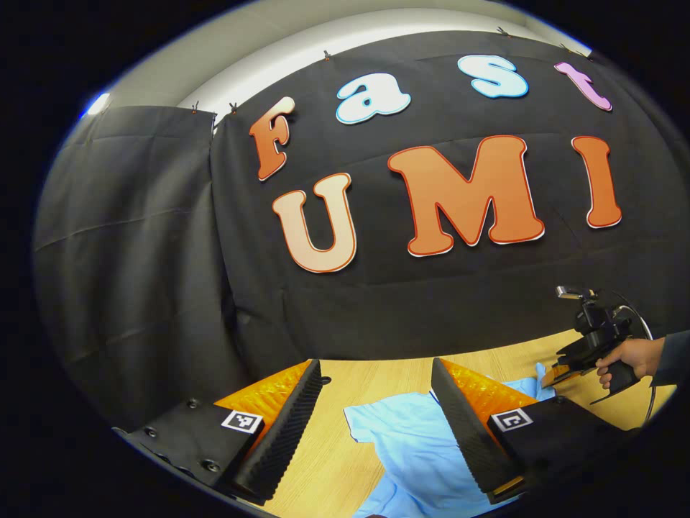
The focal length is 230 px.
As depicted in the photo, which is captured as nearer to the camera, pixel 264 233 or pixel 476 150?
pixel 476 150

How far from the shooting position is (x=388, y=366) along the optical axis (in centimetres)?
66.8

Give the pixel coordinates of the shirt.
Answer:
[412,439]

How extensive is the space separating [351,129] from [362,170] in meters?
0.17

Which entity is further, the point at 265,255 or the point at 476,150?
the point at 265,255

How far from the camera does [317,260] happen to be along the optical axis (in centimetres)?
75.2

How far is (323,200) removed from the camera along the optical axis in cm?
69.8

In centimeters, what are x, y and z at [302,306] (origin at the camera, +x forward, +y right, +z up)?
(83.7, -16.1, -19.9)

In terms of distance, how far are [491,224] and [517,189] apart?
131mm

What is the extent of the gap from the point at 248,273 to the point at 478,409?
0.90 m

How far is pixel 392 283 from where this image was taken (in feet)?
2.18

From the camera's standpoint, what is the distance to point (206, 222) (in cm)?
85.7

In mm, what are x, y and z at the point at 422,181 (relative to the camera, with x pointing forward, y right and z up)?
(551, 199, 234)

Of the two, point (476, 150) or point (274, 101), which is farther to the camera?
point (274, 101)

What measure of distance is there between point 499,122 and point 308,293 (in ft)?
2.87

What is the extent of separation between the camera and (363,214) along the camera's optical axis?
0.65 m

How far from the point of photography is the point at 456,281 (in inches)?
23.01

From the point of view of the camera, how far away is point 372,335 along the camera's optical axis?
29.39 inches
